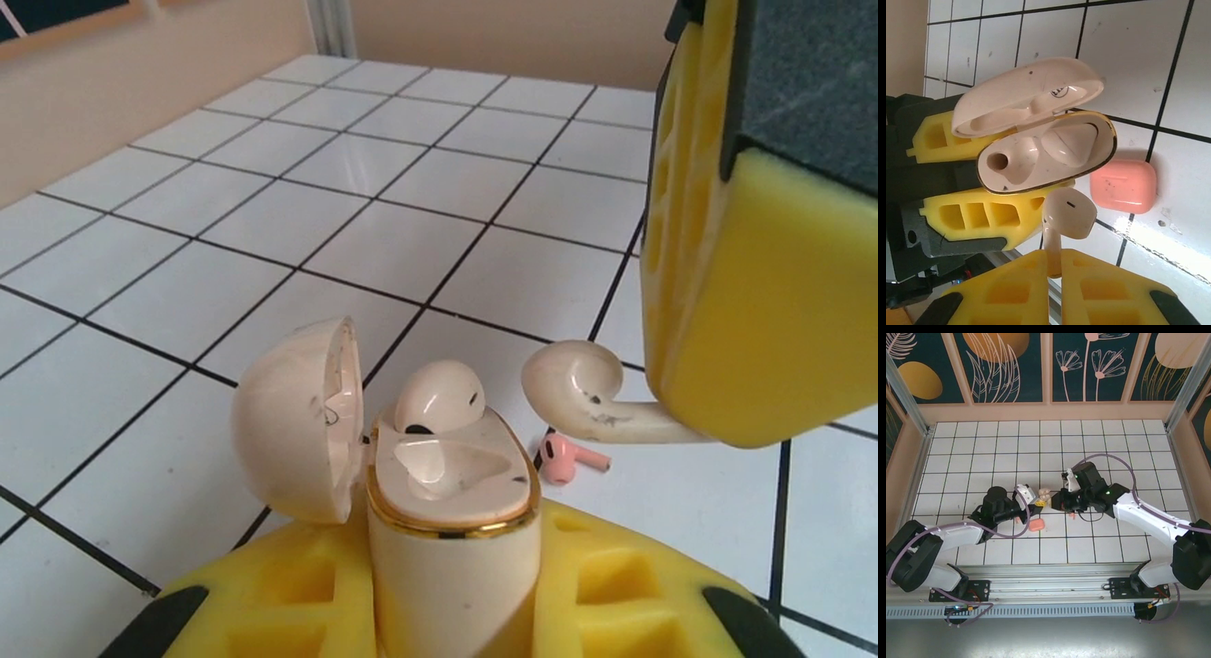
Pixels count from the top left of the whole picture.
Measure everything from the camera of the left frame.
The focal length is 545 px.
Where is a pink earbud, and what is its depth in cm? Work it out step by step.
Pixel: (569, 459)
Edges: (559, 484), (579, 446)
Size in the image = √((579 − 559)² + (484 − 446)²) = 43 px
Actual size ≈ 1.9 cm
Depth = focal length × actual size / size in the image = 545 × 1.9 / 43 = 24.1 cm
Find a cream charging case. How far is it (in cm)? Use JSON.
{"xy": [446, 514], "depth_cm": 6.0}
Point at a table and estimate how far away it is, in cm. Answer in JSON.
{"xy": [411, 178], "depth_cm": 45.6}
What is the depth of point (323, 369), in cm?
6.1
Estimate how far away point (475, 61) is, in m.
0.686
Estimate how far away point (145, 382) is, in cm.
30.3
